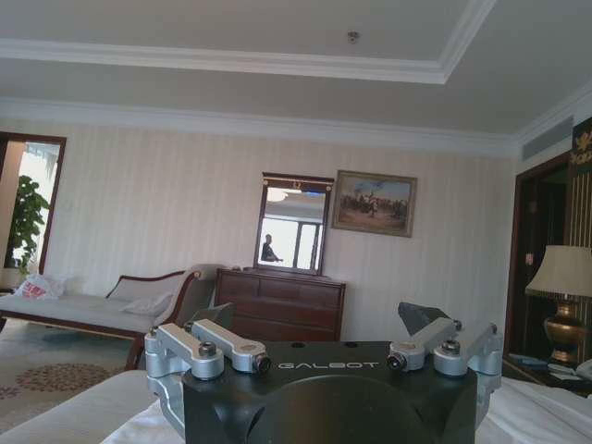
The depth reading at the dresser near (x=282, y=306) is 3.2 metres.
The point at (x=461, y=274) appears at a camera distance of 3.5 metres.
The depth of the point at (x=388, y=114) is 3.4 metres.
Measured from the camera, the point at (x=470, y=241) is 3.5 metres away.
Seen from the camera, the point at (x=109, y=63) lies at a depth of 3.0 metres.
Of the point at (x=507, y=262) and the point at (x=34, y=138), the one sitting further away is the point at (x=34, y=138).
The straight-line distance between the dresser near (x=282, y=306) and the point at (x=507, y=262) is 2.2 metres.
